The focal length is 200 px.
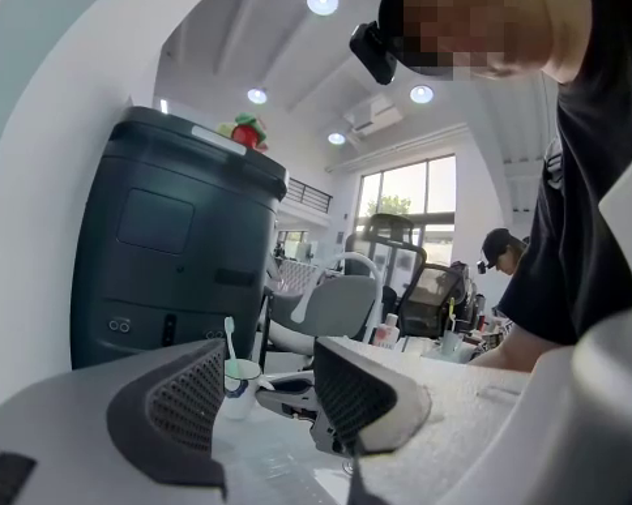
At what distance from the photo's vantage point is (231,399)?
26.8 centimetres

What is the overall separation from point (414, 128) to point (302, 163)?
136.02 inches

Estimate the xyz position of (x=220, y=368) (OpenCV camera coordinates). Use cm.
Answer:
(-4.6, 6.0, 8.4)

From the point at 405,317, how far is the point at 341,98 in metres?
5.377

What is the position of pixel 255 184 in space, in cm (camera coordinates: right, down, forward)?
(-15.8, -18.2, 48.7)

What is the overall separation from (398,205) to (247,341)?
228.72 inches

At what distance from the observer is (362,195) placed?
6416 millimetres

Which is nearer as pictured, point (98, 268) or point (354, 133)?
point (98, 268)

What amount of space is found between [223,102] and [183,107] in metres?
1.178

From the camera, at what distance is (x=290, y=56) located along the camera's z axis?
330.3cm

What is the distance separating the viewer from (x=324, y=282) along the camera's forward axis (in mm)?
713

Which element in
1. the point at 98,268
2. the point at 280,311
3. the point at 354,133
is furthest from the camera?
the point at 354,133

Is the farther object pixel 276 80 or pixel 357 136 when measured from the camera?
pixel 357 136

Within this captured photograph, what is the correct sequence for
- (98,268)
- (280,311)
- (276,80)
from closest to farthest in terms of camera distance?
(98,268)
(280,311)
(276,80)

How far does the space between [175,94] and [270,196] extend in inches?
244.18

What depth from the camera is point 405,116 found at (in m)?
4.629

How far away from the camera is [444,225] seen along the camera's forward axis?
459.5cm

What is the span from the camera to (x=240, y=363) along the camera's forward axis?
32.5 centimetres

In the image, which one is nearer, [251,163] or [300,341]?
[251,163]

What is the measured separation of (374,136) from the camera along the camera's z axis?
542.3cm

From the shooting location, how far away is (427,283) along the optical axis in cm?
158.7

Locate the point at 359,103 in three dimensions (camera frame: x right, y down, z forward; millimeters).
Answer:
(1311, -3885, 4474)

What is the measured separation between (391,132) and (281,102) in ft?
10.714
